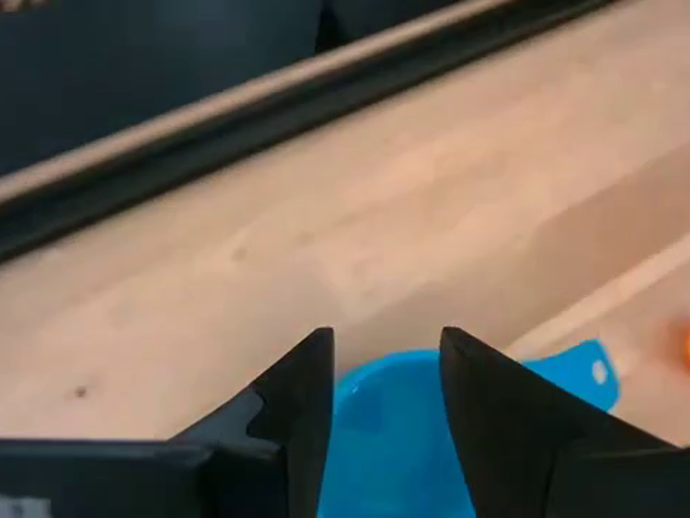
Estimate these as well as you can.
Q1. How far back from the lens is the light blue cup near <397, 430>? Use cm. Leave out the unit.
A1. 21

Q2. which is nearer, the dark frame rail near <237, 123> or the point at <673, 222>
A2. dark frame rail near <237, 123>

Q3. From the camera's point of view, is the point at <613, 154> more than 40 cm away? Write 1 for yes and 0 for no.
A3. 0

Q4. More than 10 cm between the camera and the point at <348, 369>? Write 1 for yes and 0 for no.
A4. 1

Q5. I'm trying to figure out if the point at <69, 374> or the point at <476, 138> is closer to the camera. Which?
A5. point at <69, 374>

Q6. What's the length of the vector from the light blue cup near <397, 430> to the dark frame rail near <237, 123>? Use cm. Leave out the unit.
A6. 16

Q7. Is the point at <253, 210> at less than 50 cm from the camera? Write 1 for yes and 0 for no.
A7. 1

